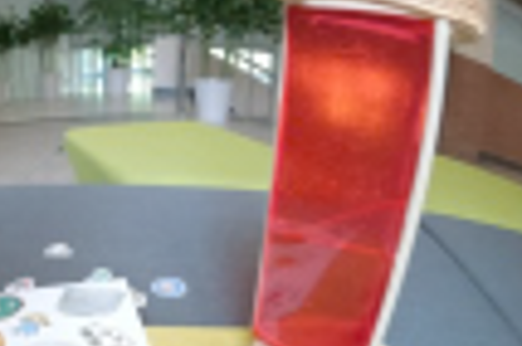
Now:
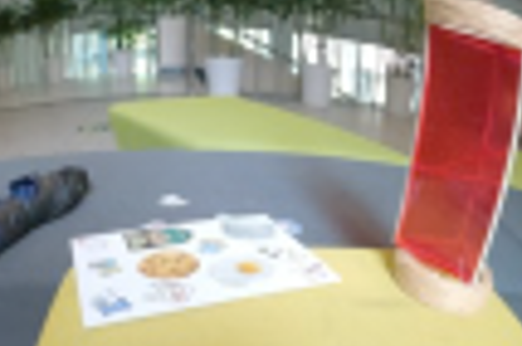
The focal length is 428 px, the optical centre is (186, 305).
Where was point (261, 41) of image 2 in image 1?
[255, 63]
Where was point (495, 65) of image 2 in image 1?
[390, 47]
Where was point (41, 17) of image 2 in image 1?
[38, 31]
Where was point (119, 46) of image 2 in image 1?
[115, 64]
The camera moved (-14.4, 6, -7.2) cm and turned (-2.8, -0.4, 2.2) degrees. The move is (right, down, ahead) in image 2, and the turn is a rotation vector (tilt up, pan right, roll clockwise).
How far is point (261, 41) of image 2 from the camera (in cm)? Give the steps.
In image 1: (255, 63)
Lens distortion: too large to triangulate
Estimated depth ≈ 406.2 cm
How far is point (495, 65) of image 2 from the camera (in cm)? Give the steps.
In image 1: (390, 47)
Lens distortion: too large to triangulate
Estimated depth ≈ 20.5 cm
